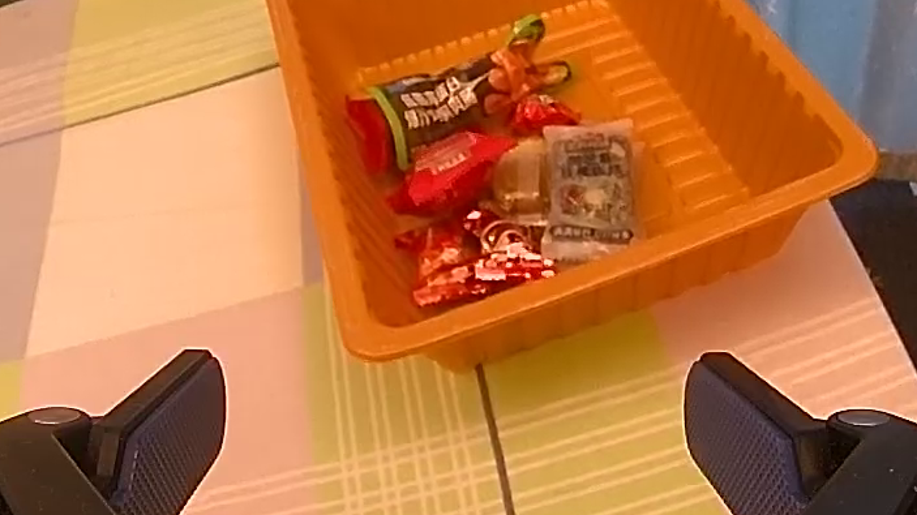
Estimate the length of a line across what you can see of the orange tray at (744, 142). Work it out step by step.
True span ≈ 21.7 cm
Opposite edges: (308, 190), (780, 41)
Span in the image = √((780 - 308)² + (190 - 41)²) = 495 px
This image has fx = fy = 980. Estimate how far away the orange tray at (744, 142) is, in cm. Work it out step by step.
Distance = focal length · true span / span in the image = 980 · 21.7 / 495 = 43.0 cm
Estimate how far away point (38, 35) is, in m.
0.667
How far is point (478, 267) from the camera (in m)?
0.418
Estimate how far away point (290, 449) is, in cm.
39.1
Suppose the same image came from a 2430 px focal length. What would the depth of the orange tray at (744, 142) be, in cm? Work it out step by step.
Distance = focal length · true span / span in the image = 2430 · 21.7 / 495 = 106.5 cm
